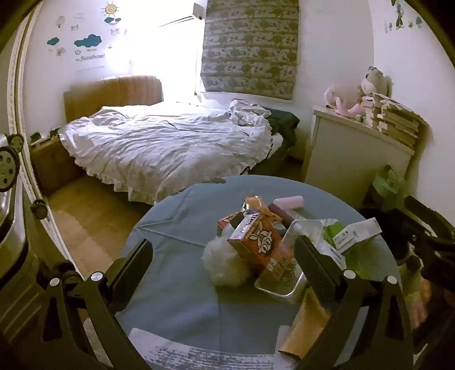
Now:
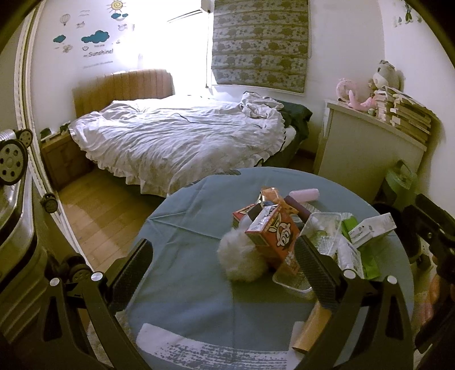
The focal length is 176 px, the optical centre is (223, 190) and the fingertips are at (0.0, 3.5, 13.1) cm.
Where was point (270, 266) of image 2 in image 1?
[254, 272]
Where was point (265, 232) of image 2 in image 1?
[246, 240]
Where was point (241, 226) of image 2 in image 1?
[224, 234]
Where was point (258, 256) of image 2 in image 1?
[241, 263]
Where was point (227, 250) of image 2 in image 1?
[211, 257]
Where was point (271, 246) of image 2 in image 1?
[253, 253]
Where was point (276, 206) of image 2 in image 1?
[257, 214]
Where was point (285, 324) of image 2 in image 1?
[270, 328]
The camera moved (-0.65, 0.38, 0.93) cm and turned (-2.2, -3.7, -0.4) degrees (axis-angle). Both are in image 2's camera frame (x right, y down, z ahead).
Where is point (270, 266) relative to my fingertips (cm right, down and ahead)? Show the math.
In image 1: (254, 272)
Lens distortion: small
With the camera's turn undone = (254, 272) rotated by (2.2, 3.7, 0.4) degrees = (265, 265)
Shift in x = 265 - 270 = -5 px, too small to triangulate
Depth by eye: about 21.7 cm
Right of the camera: about 6.4 cm
Down from the camera: about 10.4 cm
From the fingertips = (right, down, depth) - fingertips = (6.4, 10.4, 21.7) - (0.0, 3.5, 13.1) = (6.4, 6.9, 8.6) cm
Is that point where the fingertips would close? no
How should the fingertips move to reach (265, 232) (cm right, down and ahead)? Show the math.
In image 1: (246, 240)
Lens distortion: small
With the camera's turn undone = (246, 240) rotated by (2.2, 3.7, 0.4) degrees = (257, 233)
Shift in x = 257 - 265 = -8 px, too small to triangulate
Depth by eye: about 17.9 cm
Right of the camera: about 4.4 cm
Down from the camera: about 4.5 cm
From the fingertips = (right, down, depth) - fingertips = (4.4, 4.5, 17.9) - (0.0, 3.5, 13.1) = (4.4, 1.0, 4.8) cm
Is that point where the fingertips would close? no
